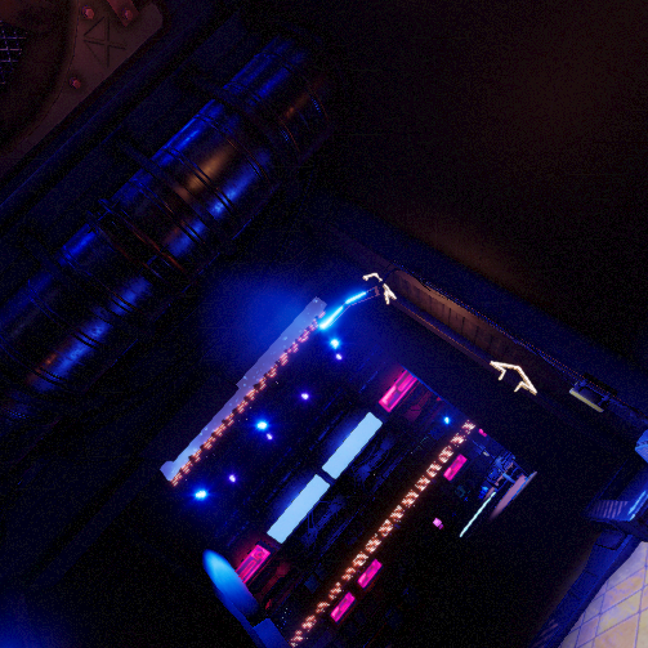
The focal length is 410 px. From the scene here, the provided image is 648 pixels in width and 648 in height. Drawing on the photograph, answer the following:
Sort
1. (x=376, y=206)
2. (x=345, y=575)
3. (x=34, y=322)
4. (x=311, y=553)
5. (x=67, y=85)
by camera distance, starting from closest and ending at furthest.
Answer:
(x=67, y=85)
(x=34, y=322)
(x=376, y=206)
(x=311, y=553)
(x=345, y=575)

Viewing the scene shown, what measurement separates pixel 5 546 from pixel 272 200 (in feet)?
34.7

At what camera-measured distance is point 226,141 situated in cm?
601

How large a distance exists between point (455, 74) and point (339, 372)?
898 inches

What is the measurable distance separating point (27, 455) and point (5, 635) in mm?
6984

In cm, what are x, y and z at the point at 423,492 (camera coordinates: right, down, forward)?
(867, 1492, 3690)

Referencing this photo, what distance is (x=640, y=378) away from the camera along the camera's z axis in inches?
280

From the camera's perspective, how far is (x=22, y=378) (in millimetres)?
5512

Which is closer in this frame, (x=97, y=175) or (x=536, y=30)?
(x=536, y=30)

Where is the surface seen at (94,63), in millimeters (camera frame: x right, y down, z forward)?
(-2697, -3050, 4710)

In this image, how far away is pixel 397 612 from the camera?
75.0 ft

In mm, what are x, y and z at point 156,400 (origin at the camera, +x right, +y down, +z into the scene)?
(-4498, 2032, 10848)

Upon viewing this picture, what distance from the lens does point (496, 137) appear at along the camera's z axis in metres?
5.36

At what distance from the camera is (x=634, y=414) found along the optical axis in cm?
618

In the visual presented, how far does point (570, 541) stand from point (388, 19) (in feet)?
35.7

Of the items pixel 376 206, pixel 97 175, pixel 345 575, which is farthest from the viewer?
pixel 345 575

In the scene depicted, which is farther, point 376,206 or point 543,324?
point 376,206

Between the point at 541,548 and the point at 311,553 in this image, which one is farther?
the point at 311,553

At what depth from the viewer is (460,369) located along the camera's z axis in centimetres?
1556

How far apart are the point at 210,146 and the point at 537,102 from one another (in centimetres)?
424

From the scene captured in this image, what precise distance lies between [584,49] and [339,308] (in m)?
5.11

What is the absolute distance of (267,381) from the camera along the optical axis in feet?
145

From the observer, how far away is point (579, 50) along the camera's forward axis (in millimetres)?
3891
